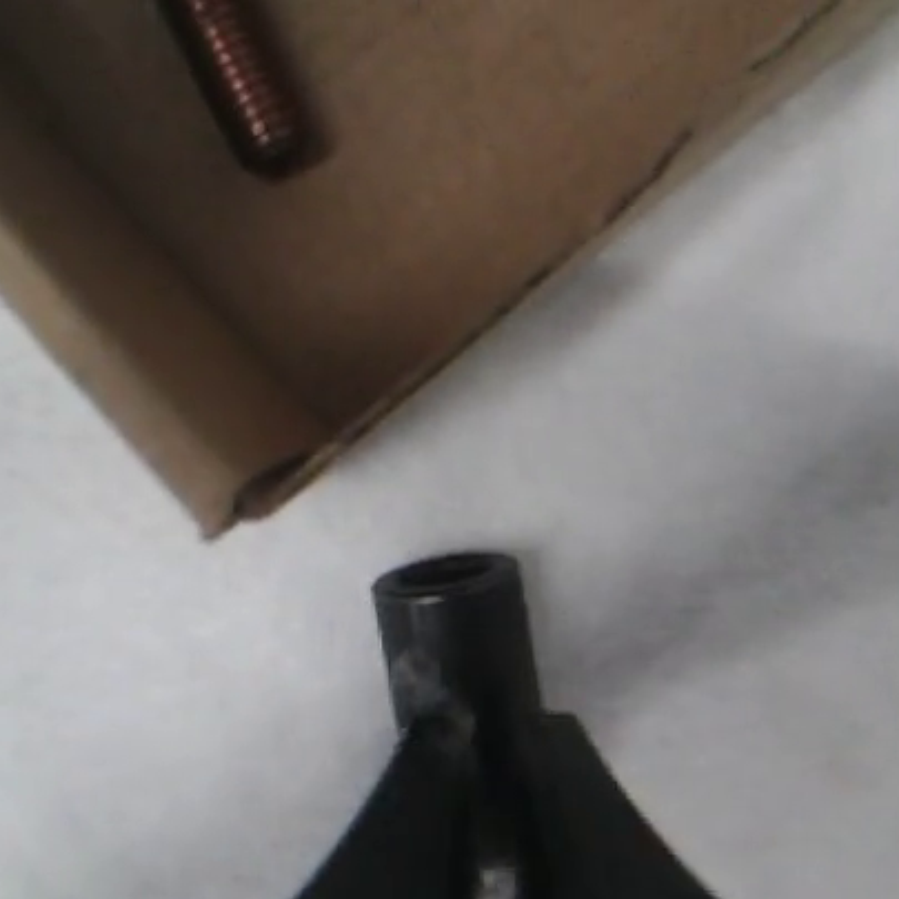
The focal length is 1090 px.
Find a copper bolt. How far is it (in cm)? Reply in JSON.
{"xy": [225, 34], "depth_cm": 12.7}
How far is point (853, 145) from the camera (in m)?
0.139
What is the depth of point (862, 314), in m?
0.141
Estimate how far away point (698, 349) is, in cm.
14.0
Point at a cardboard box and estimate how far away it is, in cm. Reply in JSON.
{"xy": [240, 320], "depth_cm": 13.7}
